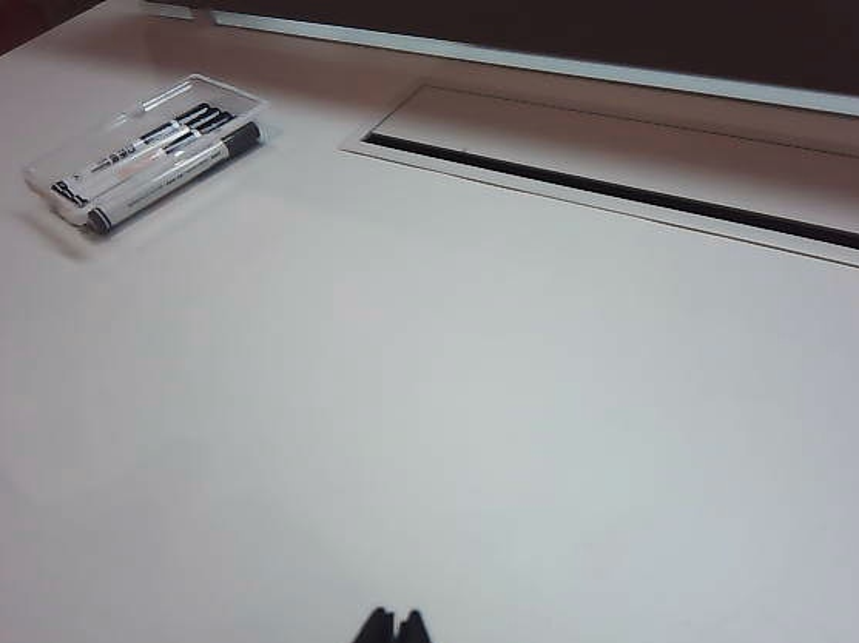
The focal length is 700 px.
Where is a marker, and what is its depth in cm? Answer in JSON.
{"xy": [122, 207], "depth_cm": 50.3}
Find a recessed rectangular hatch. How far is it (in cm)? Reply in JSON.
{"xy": [705, 176], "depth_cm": 46.6}
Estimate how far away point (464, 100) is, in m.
0.58
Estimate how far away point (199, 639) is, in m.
0.29
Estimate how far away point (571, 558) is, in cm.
29.8
